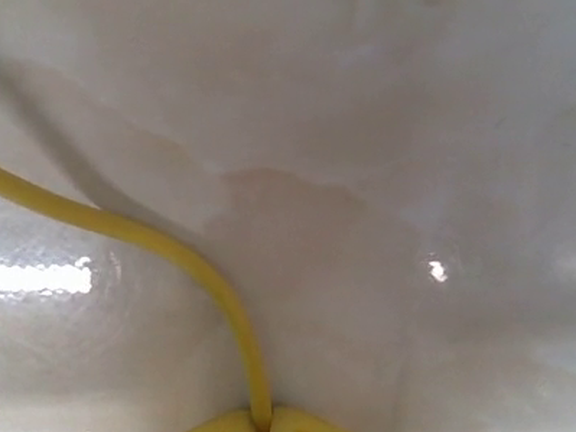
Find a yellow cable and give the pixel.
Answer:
(88, 214)

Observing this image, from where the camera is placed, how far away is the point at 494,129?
0.074 metres

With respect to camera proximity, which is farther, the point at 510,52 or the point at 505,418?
the point at 505,418

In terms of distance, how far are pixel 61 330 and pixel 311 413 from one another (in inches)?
1.63

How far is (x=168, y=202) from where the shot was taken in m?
0.075

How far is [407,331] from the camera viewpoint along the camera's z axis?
86 mm

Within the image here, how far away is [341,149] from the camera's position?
7.4cm

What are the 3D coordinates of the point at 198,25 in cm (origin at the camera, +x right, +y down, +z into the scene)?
(-1.1, -2.2, 6.7)

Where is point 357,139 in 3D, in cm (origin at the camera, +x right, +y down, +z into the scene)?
(0.9, -1.0, 7.3)

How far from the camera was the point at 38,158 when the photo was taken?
72mm

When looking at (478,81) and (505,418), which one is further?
(505,418)

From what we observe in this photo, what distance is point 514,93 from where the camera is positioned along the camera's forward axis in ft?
0.237

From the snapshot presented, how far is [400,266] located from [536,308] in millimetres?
22

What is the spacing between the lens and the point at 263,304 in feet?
0.271

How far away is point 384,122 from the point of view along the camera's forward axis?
0.238 feet

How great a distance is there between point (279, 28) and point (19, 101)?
0.033 metres

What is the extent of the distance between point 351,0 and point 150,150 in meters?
0.031
